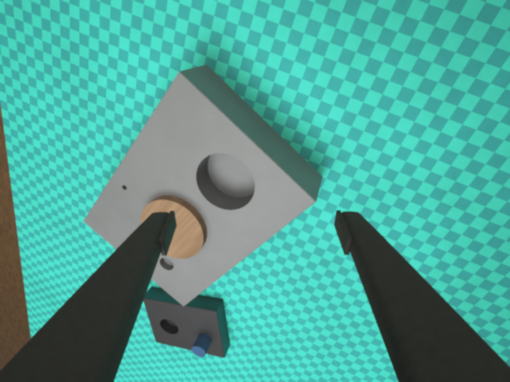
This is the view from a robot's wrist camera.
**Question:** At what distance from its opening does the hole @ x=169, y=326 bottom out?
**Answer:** 1.1 cm.

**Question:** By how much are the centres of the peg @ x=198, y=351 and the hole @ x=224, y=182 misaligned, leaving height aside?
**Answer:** 20.9 cm.

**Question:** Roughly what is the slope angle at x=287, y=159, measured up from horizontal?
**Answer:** 90 degrees.

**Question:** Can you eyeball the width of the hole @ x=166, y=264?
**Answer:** 1.4 cm.

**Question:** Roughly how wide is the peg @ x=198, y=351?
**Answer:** 1.6 cm.

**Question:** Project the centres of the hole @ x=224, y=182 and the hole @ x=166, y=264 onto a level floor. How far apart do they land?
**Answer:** 10.4 cm.

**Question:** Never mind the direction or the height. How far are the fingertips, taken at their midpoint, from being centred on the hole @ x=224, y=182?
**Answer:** 6.7 cm.

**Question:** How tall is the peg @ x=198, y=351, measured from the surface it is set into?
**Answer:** 1.7 cm.

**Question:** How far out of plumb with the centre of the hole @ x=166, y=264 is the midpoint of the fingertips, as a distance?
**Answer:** 16.9 cm.

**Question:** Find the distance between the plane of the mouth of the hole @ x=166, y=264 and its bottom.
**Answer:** 0.6 cm.

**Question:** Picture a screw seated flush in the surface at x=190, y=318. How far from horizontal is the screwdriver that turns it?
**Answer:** 90 degrees.

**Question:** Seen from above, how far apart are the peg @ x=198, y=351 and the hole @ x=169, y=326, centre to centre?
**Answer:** 4.4 cm.

